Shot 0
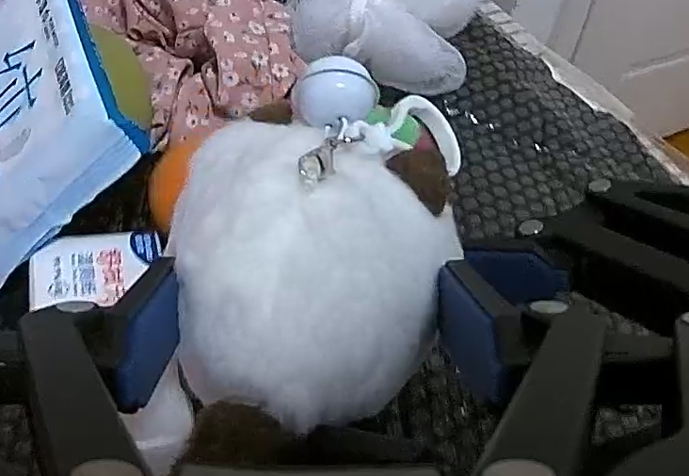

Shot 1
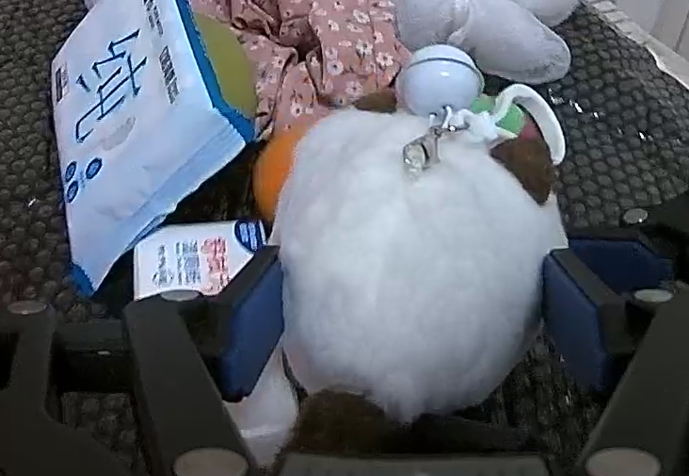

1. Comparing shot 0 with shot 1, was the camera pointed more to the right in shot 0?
Yes
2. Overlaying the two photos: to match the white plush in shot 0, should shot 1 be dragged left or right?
Left
